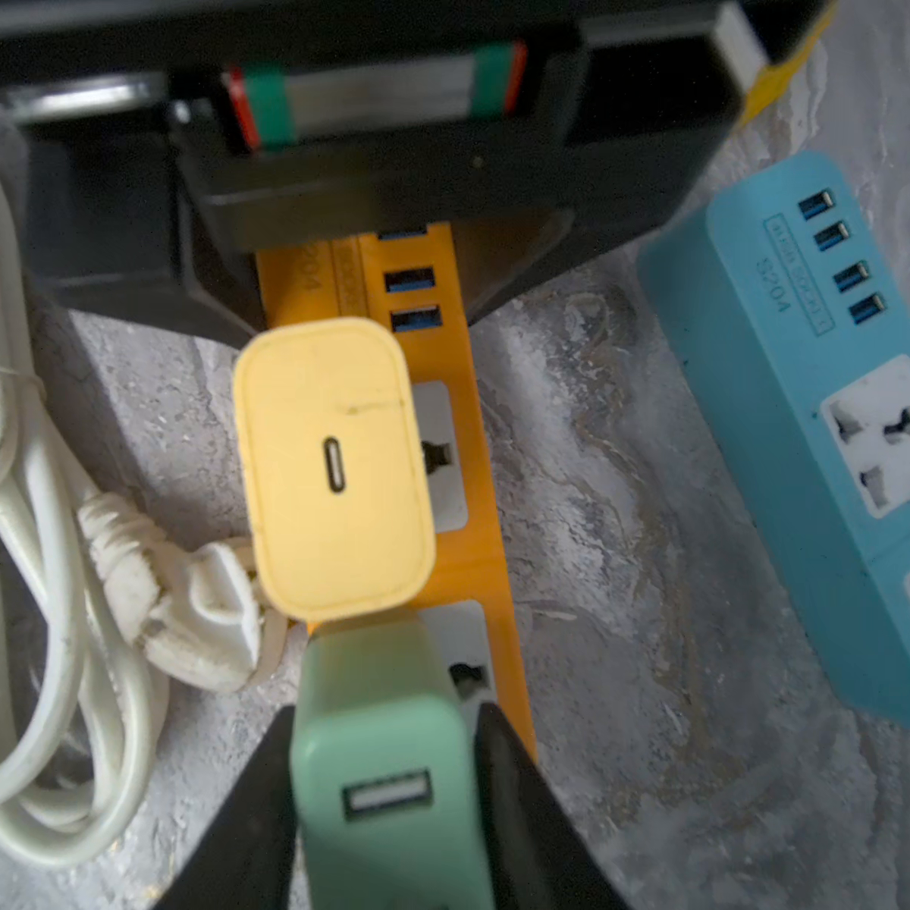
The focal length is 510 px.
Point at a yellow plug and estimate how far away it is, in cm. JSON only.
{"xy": [343, 538], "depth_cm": 7.7}
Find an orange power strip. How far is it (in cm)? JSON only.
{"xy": [318, 279], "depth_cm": 12.1}
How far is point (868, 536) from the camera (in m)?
0.14
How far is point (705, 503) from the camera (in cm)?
17.0
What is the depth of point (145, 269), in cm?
7.0
